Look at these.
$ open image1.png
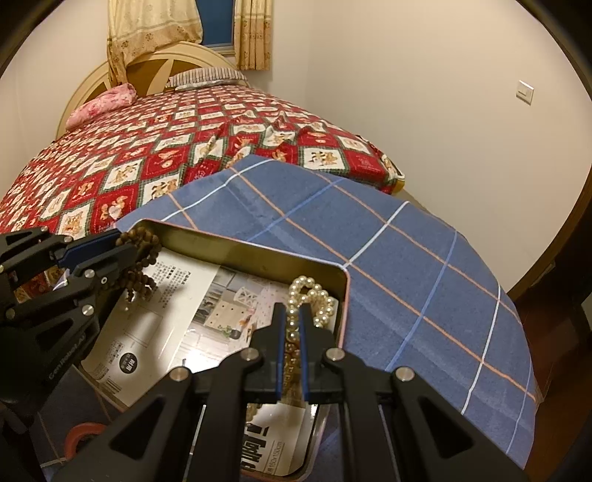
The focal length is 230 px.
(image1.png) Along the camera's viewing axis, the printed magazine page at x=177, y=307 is 18 centimetres out.
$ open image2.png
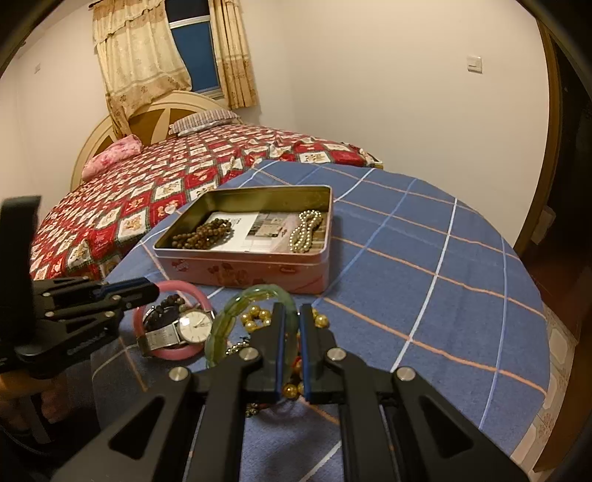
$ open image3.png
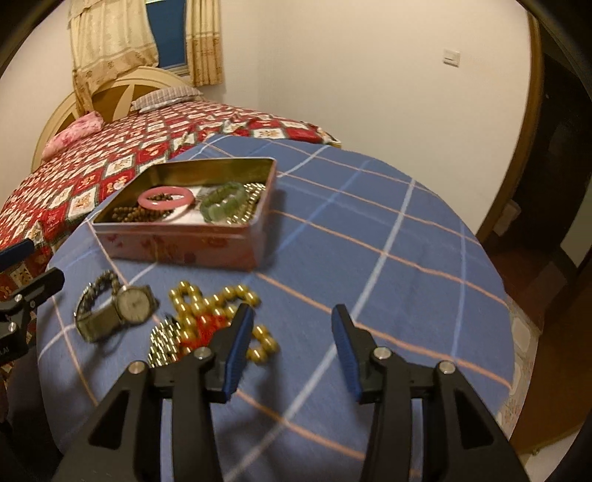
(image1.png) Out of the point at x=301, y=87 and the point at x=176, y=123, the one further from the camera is the point at x=301, y=87.
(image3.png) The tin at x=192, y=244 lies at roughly 19 centimetres from the camera.
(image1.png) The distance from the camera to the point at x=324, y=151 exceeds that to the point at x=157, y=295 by 23 centimetres.
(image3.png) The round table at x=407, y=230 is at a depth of 25 centimetres.
